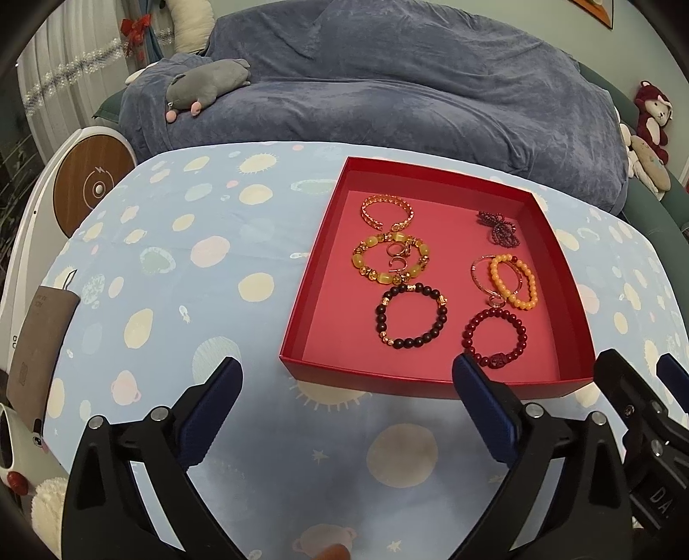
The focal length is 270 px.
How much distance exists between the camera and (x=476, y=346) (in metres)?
0.198

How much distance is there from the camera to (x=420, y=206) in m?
0.305

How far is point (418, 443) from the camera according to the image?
15.5 centimetres

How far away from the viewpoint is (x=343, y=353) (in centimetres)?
19.7

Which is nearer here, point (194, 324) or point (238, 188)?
point (194, 324)

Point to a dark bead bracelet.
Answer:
[411,321]

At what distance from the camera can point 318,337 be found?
0.205 metres

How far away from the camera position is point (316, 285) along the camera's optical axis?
21.4 cm

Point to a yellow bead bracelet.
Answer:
(391,264)

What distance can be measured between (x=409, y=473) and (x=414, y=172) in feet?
0.973

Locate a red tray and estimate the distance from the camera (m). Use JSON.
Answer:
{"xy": [301, 302], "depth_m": 0.178}

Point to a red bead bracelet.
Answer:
(494, 340)

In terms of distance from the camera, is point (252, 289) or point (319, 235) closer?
point (319, 235)

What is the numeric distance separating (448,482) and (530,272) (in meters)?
0.221

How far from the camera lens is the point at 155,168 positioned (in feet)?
1.337

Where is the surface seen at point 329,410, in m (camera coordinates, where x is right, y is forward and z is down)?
(-0.011, 0.171, 0.092)

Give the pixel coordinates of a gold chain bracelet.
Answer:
[386, 212]

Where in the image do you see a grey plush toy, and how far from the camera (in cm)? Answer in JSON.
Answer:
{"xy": [206, 84], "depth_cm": 71.5}

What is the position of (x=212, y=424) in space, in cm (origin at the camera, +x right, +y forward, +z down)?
(-4.5, 7.3, 5.0)

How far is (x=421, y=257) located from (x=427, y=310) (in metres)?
0.056

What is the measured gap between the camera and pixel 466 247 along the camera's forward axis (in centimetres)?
26.6

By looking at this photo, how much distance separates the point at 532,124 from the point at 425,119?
0.515 meters
